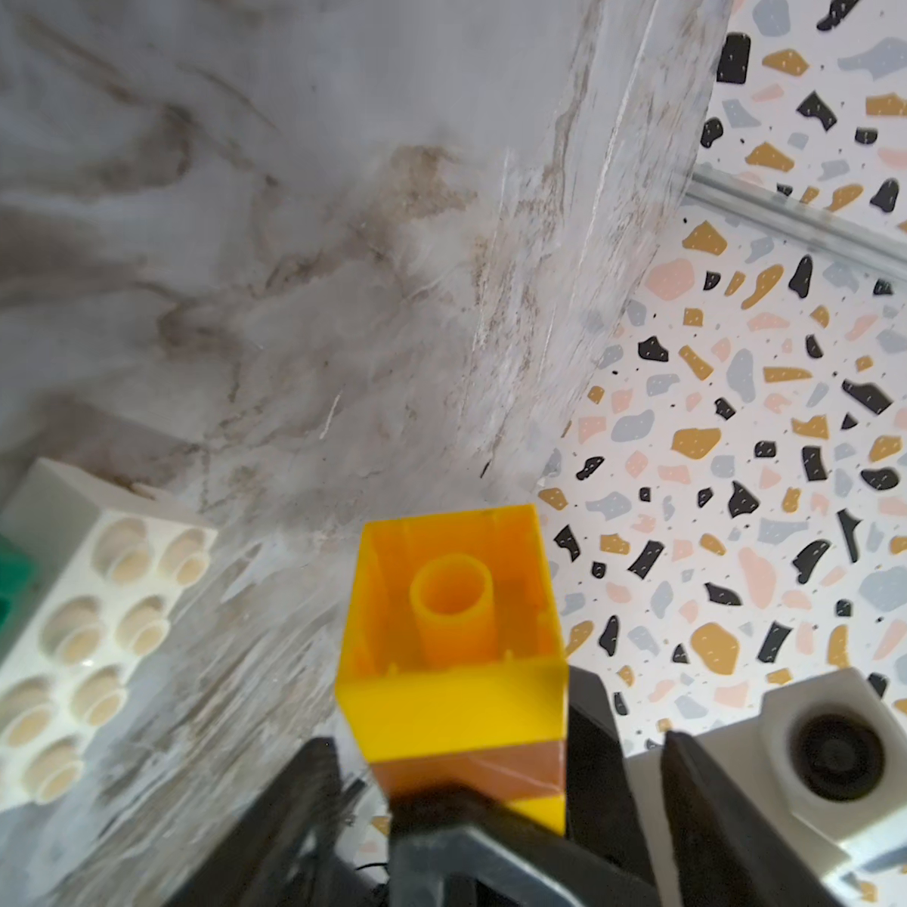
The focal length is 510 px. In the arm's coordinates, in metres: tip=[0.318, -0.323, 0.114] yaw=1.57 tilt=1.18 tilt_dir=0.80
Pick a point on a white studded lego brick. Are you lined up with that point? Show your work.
White studded lego brick: at (119, 546)
Spot straight below the gripper: (184, 539)
Gap right in the picture: about -0.005 m
Gap up in the picture: about 0.014 m
Picture right, in the arm's axes = (cos(yaw), sin(yaw)) = (cos(1.57), sin(1.57)) = (0.001, 1.000)
Picture up, in the arm's axes = (-sin(yaw), cos(yaw)) = (-1.000, 0.001)
Move = gap right * picture right + gap up * picture up = -0.005 * (0.001, 1.000) + 0.014 * (-1.000, 0.001) = (-0.014, -0.005) m
Goal = tip + move = (0.318, -0.323) + (-0.014, -0.005) = (0.304, -0.328) m
Length of the move = sqrt((-0.014)^2 + (-0.005)^2) = 0.015 m
Lined up (within 0.02 m)? 0.015 < 0.02, so yes
